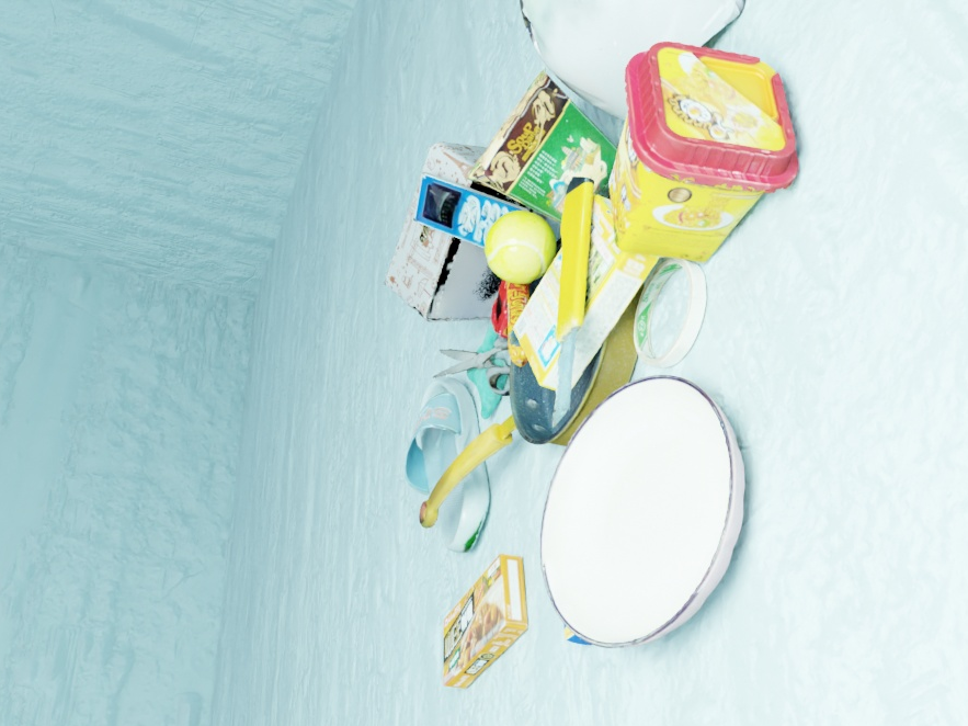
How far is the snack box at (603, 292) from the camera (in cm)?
81.3
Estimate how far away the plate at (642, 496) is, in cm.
70.1
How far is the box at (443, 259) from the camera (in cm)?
112.3
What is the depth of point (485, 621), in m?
0.969
